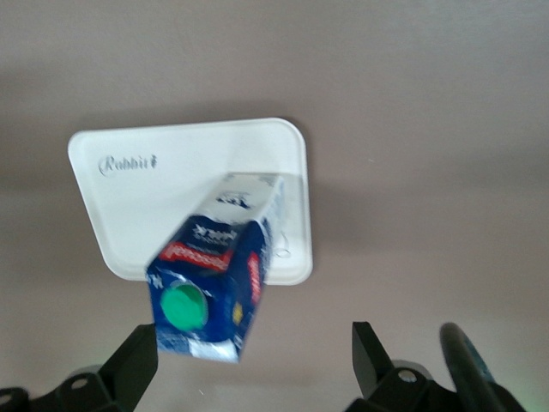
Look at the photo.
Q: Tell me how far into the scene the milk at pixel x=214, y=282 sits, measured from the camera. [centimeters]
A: 22.4 centimetres or so.
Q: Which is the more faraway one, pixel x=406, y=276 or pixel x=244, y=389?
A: Pixel x=244, y=389, by depth.
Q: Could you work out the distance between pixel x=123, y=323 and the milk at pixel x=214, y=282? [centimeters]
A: They're about 40.4 centimetres apart.
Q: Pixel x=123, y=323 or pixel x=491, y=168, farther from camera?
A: Pixel x=123, y=323, by depth.
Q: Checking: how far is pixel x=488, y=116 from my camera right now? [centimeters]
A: Around 33.2 centimetres.
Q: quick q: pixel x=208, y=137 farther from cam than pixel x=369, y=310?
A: No
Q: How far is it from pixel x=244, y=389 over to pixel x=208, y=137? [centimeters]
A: My estimate is 43.2 centimetres.
